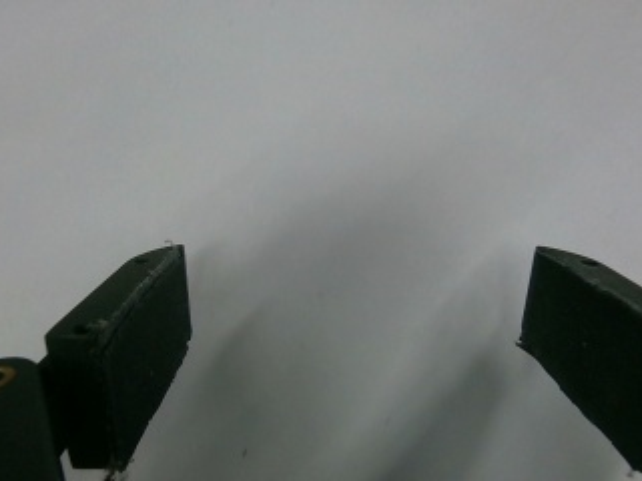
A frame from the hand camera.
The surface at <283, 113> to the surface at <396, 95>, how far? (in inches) 1.6 inches
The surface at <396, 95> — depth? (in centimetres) 15.8 centimetres
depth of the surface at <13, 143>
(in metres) 0.155 metres
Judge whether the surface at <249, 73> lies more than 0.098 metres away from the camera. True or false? true
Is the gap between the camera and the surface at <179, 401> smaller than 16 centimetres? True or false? true
